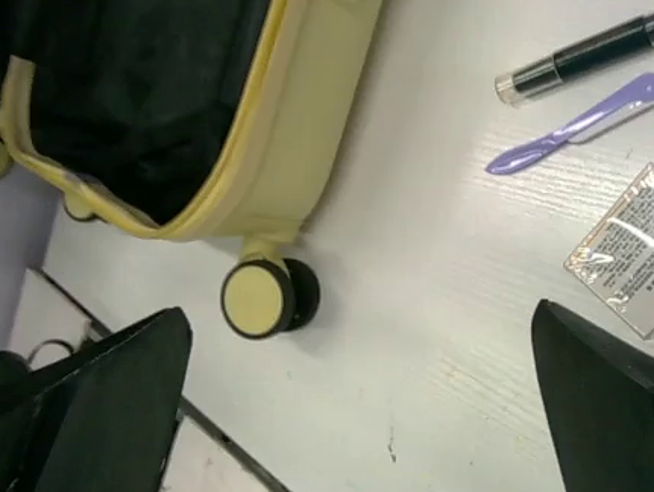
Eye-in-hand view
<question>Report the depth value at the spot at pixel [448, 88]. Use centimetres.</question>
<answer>38.2 centimetres</answer>
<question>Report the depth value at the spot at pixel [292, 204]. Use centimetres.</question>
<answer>39.8 centimetres</answer>
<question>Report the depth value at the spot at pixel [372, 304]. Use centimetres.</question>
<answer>40.7 centimetres</answer>
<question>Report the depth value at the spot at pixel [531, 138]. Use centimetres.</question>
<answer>33.7 centimetres</answer>
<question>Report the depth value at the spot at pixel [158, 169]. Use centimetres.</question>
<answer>53.9 centimetres</answer>
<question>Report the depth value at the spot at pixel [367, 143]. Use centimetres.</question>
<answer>42.6 centimetres</answer>
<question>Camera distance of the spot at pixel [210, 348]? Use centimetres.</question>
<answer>52.3 centimetres</answer>
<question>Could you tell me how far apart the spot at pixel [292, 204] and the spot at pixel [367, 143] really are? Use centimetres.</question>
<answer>7.4 centimetres</answer>
